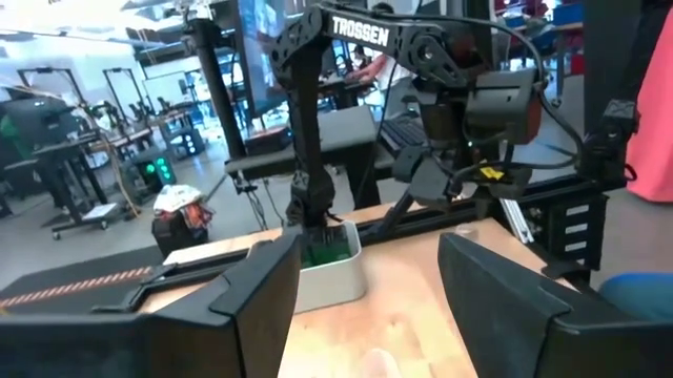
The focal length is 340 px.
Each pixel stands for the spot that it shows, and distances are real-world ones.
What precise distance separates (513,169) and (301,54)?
0.343 meters

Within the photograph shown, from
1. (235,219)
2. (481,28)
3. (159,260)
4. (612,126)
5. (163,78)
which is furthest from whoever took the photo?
(163,78)

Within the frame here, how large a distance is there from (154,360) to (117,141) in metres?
5.216

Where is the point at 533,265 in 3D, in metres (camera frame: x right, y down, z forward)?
(0.307, 0.115, 0.534)

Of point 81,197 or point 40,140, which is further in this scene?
point 81,197

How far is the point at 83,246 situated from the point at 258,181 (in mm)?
3519

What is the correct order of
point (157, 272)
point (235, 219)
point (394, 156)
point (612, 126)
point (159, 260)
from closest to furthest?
1. point (612, 126)
2. point (157, 272)
3. point (394, 156)
4. point (159, 260)
5. point (235, 219)

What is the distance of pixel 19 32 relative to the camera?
3872 mm

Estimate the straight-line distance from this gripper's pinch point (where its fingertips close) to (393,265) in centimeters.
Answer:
52.8

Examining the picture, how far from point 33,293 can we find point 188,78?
11.026 feet

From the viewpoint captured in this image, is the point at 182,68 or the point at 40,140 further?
the point at 182,68

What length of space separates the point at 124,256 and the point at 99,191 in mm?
1666

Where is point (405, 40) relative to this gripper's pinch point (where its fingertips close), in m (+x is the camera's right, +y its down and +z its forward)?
(0.065, -0.192, 0.277)

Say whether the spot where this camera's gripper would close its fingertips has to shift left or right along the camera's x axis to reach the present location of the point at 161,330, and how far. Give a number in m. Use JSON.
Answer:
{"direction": "left", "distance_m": 0.031}

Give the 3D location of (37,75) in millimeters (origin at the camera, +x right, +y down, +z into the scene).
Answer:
(-3486, -1356, 3895)

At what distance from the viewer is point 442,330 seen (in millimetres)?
457

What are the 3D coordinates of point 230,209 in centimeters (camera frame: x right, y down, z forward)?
(-107.9, 17.1, 339.0)

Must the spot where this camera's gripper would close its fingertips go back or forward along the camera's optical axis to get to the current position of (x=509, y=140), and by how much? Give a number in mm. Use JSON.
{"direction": "forward", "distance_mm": 251}

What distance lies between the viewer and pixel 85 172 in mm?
4037

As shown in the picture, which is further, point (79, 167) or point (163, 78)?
point (163, 78)

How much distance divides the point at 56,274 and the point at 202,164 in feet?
7.886

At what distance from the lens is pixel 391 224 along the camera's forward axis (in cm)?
69.5

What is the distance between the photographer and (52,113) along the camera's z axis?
3772mm

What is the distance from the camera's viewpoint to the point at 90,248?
341.4 cm

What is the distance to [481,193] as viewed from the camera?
44.8 centimetres

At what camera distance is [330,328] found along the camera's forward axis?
0.506m

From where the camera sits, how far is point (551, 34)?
419.2 centimetres
